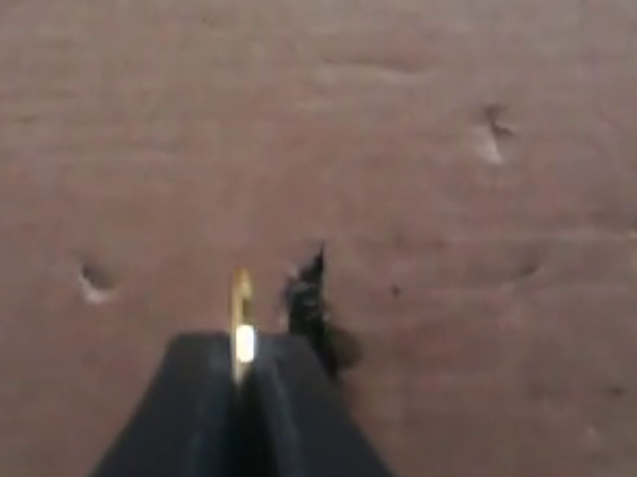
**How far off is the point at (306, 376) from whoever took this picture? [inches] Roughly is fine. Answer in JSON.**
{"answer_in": 4}

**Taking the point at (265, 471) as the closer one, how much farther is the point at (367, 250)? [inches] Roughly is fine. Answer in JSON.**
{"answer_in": 2}

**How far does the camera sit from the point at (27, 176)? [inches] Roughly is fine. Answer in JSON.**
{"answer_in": 6}

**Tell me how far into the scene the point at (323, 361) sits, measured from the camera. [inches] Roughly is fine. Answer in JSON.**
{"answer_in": 6}

